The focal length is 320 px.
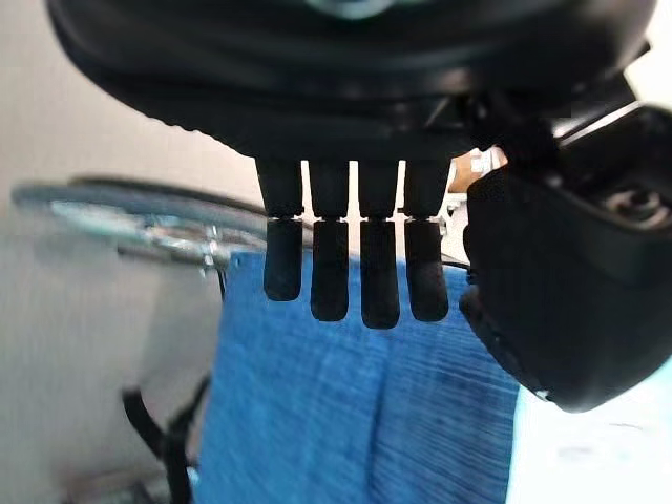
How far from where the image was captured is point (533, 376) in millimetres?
81

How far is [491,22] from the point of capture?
43 millimetres

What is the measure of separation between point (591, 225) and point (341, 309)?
98 millimetres

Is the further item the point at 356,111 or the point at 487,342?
the point at 487,342

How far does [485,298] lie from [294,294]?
3.08 inches

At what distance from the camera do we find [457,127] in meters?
0.065

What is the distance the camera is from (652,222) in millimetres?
50

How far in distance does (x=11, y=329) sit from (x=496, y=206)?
0.820m

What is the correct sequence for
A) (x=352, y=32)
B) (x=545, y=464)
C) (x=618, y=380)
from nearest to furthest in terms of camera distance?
1. (x=352, y=32)
2. (x=618, y=380)
3. (x=545, y=464)

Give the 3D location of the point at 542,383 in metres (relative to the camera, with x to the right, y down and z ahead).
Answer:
(0.047, 0.030, 0.080)

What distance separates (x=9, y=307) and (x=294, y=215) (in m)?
0.731

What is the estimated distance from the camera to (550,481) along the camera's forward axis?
0.195 meters

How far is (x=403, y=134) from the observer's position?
69 mm

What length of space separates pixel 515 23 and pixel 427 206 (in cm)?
8.0

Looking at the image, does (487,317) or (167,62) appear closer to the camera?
(167,62)

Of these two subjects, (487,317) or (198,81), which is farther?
(487,317)

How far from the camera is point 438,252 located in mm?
132

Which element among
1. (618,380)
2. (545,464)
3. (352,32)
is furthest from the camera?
(545,464)

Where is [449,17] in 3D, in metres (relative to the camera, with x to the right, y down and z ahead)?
(0.013, -0.033, 0.043)

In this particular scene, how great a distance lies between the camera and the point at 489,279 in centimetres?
7.8

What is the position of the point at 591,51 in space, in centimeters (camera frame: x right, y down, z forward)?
(3.5, -3.1, 4.6)

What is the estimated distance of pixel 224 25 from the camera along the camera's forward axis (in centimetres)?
4.4

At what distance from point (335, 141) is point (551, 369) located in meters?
0.073
